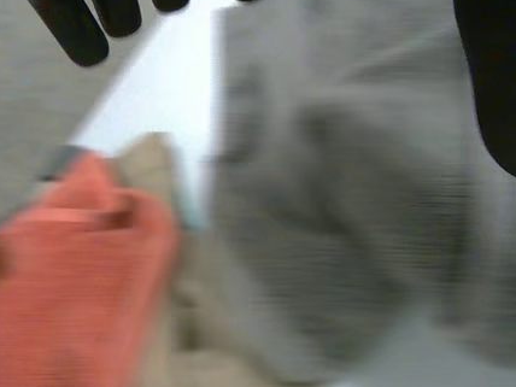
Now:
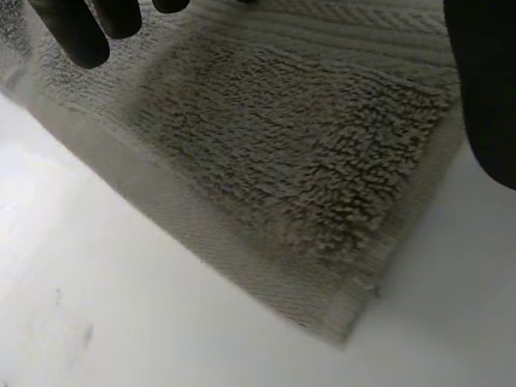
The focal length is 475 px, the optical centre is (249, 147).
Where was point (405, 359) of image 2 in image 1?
out of view
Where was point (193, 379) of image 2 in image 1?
out of view
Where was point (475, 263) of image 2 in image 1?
out of view
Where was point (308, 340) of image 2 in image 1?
out of view
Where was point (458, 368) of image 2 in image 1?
out of view
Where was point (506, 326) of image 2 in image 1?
out of view
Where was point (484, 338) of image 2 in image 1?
out of view
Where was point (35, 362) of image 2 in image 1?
out of view
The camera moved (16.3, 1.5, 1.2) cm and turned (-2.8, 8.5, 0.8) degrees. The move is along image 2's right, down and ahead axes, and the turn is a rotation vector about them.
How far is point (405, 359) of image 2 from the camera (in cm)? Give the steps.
Match in image 1: out of view, so can't triangulate
Depth by eye ≈ 9.7 cm
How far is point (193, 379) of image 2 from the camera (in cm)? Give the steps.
Match in image 1: out of view, so can't triangulate
Depth by eye ≈ 11.9 cm
